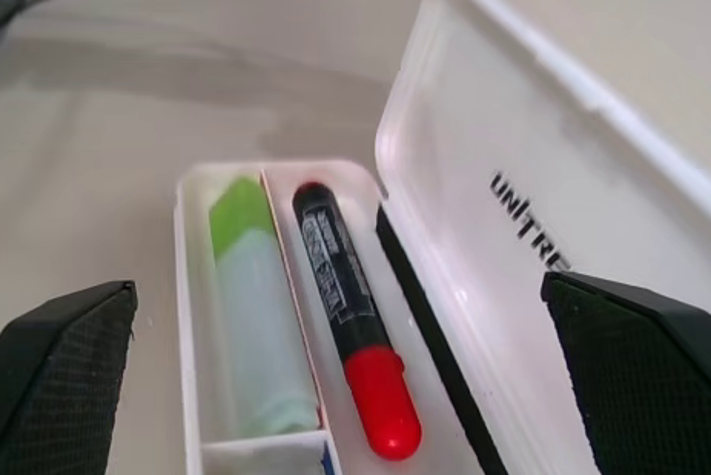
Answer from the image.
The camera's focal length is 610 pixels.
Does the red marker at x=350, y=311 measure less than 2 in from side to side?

Yes.

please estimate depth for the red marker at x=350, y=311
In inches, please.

8.2 in.

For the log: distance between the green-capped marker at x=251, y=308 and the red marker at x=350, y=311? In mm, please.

34 mm.

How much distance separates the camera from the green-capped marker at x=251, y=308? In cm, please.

20.9 cm.

